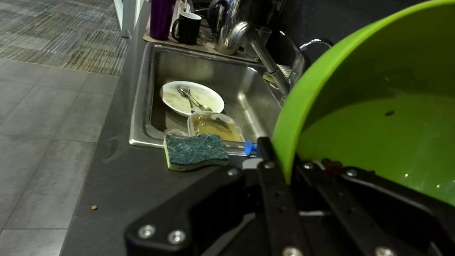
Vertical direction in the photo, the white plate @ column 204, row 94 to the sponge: down.
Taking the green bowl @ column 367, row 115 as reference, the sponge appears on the left side in the photo.
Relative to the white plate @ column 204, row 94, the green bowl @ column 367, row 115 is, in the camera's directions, 195 millimetres to the right, 108 millimetres down and 712 millimetres back.
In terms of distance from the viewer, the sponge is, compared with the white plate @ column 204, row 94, closer.
